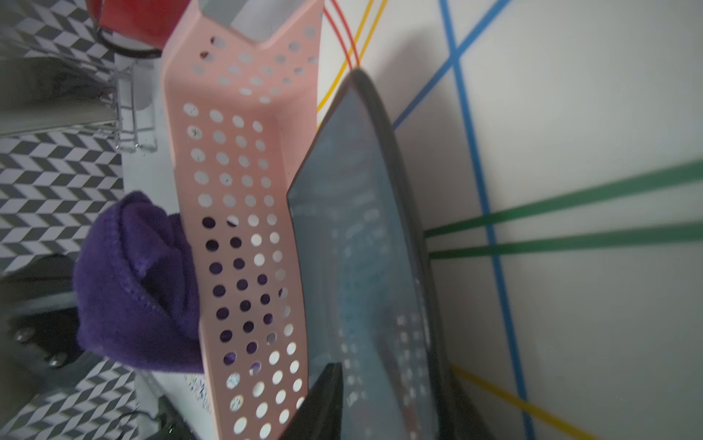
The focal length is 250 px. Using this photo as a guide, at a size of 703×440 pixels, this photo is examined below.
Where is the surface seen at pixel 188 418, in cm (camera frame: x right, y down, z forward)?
(-30.0, 30.1, 41.6)

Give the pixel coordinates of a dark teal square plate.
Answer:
(353, 248)

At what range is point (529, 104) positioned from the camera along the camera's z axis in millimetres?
66

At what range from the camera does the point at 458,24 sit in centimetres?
7.7

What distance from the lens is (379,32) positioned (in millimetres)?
100

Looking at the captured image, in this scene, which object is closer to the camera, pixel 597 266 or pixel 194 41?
pixel 597 266

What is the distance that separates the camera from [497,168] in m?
0.074

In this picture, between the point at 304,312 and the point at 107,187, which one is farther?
the point at 107,187

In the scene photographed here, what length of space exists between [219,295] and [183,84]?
0.131 meters

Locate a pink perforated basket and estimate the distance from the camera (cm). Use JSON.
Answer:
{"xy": [235, 191], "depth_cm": 18.0}

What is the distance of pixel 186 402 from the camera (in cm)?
41.4

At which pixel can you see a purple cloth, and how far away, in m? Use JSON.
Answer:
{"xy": [129, 285], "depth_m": 0.129}

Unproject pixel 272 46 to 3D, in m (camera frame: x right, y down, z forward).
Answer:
(-0.054, -0.100, 0.146)

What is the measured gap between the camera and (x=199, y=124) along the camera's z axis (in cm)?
16.5

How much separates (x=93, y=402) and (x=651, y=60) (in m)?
0.915

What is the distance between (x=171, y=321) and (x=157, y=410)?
56.5 cm

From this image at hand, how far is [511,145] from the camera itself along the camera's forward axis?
0.231ft

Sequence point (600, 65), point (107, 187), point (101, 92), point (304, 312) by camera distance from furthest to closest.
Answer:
1. point (107, 187)
2. point (101, 92)
3. point (304, 312)
4. point (600, 65)

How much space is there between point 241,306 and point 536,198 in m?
0.187

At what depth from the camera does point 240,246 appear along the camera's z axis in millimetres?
180
